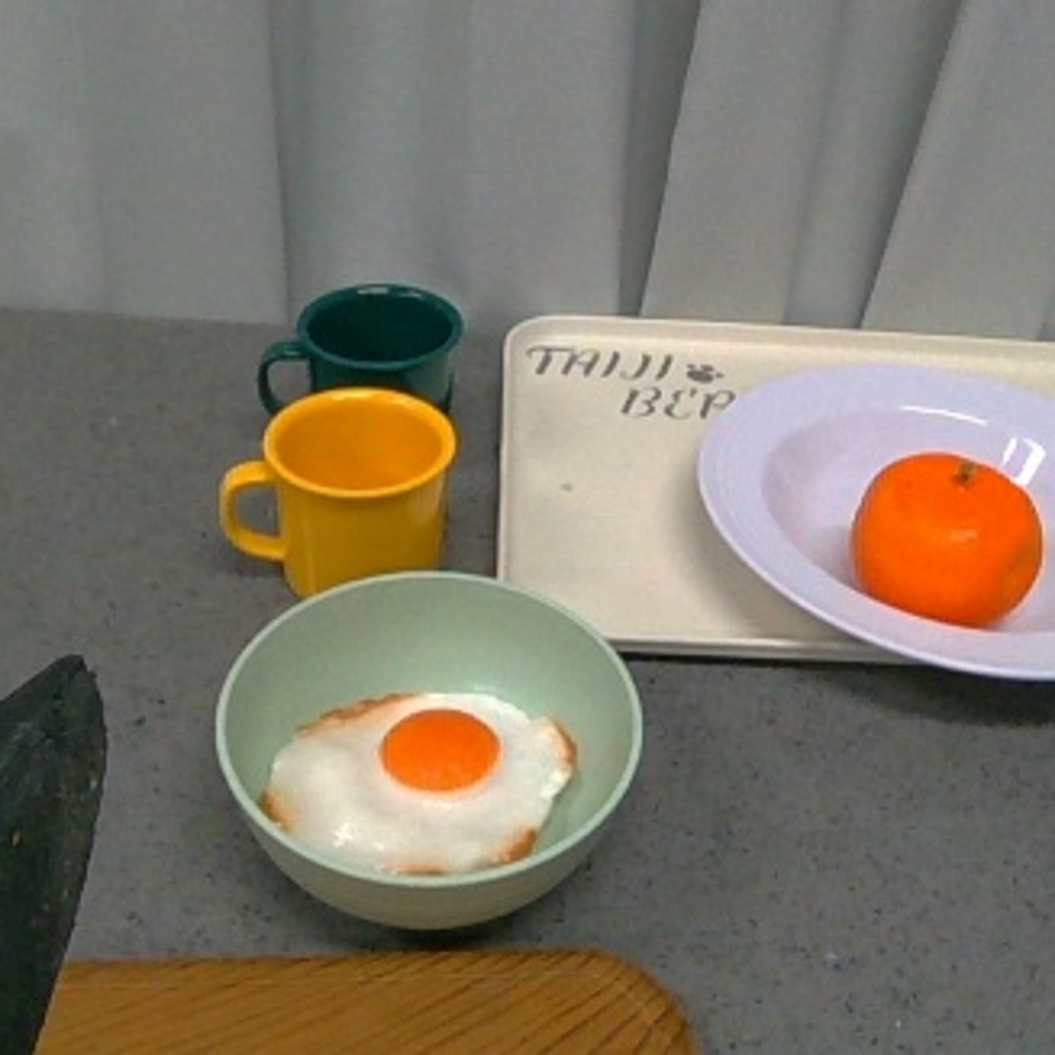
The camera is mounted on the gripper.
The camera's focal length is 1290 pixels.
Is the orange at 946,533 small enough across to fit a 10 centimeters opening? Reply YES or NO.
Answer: YES
